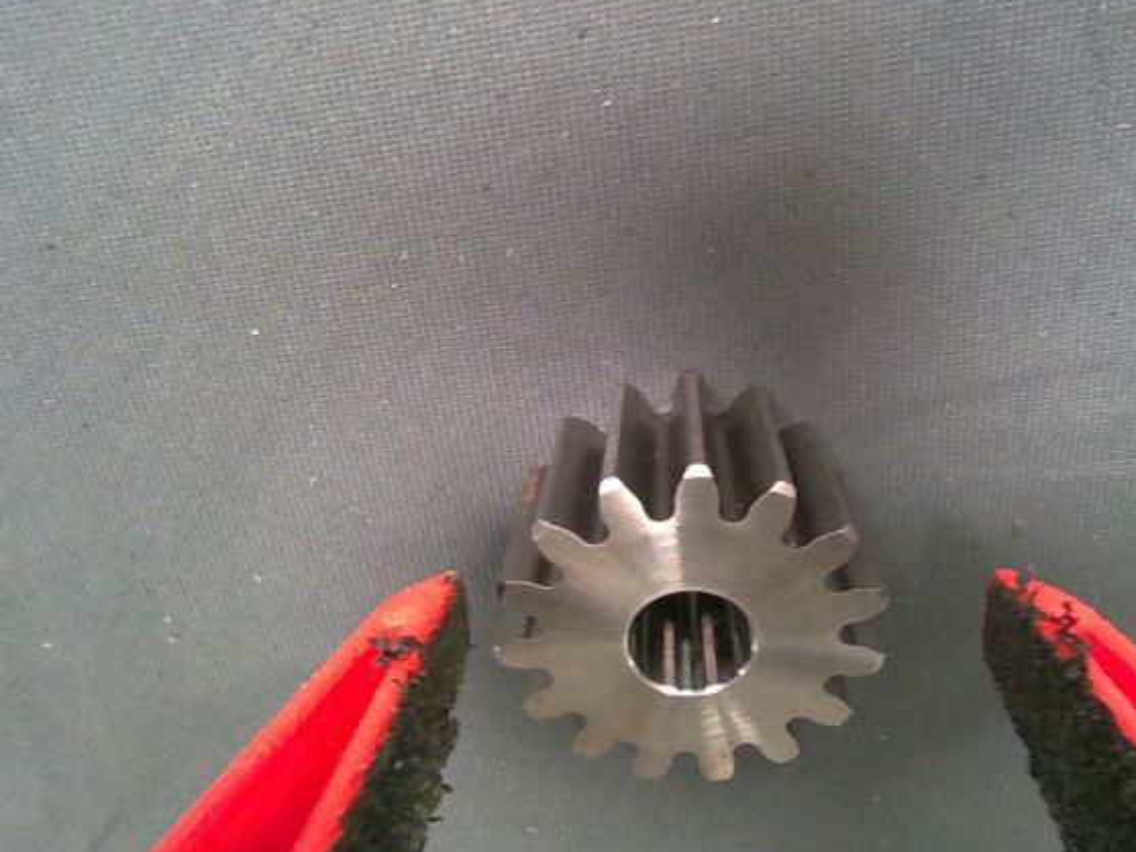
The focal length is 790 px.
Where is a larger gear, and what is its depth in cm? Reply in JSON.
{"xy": [682, 588], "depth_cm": 9.1}
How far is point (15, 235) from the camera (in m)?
0.11
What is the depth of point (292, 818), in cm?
6.3
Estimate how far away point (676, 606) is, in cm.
10.2
